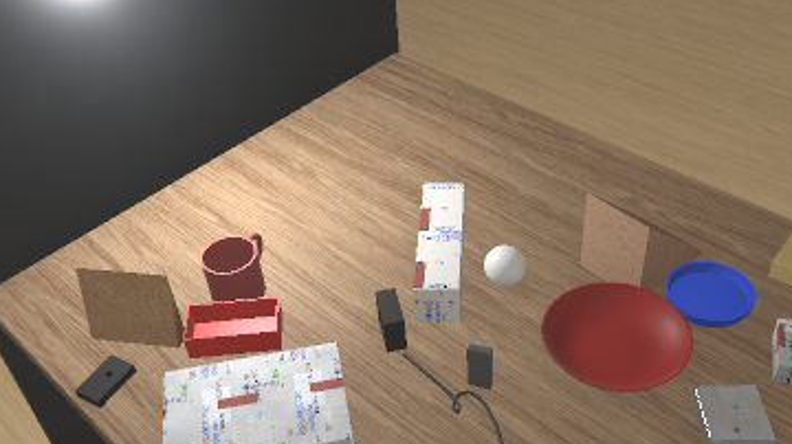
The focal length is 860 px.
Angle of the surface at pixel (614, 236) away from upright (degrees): 0 deg
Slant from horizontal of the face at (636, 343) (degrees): 2 deg
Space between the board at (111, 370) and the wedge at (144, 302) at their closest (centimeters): 3.5cm
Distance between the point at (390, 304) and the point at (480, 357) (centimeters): 15.6cm
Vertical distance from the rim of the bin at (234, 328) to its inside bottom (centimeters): 3.8cm
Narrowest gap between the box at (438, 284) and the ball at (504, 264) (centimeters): 3.3cm
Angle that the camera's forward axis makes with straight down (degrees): 50 deg
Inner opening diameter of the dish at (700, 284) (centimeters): 10.9cm
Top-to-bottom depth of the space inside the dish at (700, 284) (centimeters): 1.5cm
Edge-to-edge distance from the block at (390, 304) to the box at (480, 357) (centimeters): 10.1cm
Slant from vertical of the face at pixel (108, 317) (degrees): 14 deg
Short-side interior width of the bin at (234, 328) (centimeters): 6.3cm
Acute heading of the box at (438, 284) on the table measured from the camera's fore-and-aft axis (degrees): 9 deg
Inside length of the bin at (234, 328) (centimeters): 12.8cm
